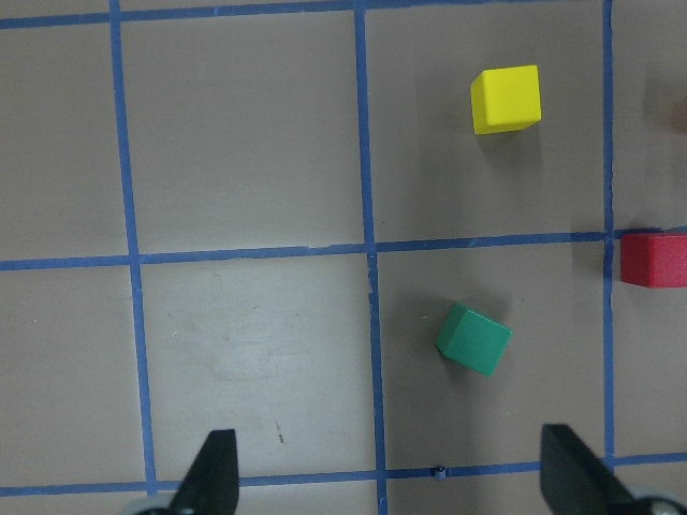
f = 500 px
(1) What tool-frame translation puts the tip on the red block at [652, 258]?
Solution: 265 mm to the right, 25 mm up, 302 mm forward
